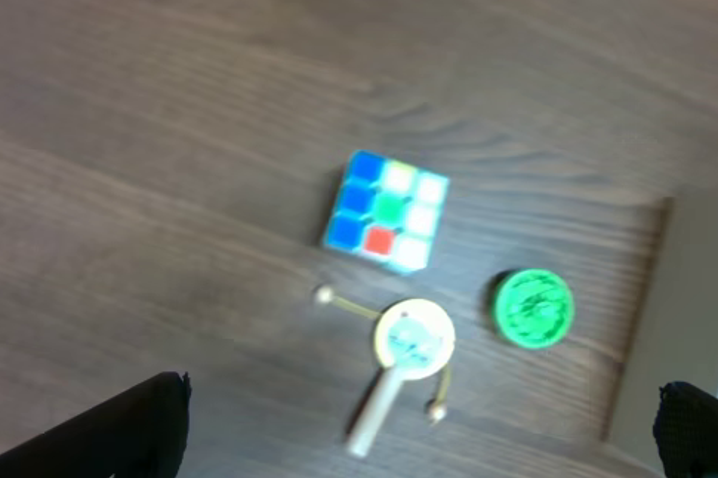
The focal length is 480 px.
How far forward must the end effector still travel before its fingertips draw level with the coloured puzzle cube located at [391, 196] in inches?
7.1
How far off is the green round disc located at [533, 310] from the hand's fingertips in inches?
9.2
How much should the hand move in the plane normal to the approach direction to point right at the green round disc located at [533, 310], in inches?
2.8 to the right, then 4.5 down
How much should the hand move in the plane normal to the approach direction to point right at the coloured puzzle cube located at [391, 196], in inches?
0.8 to the left, then 1.2 down
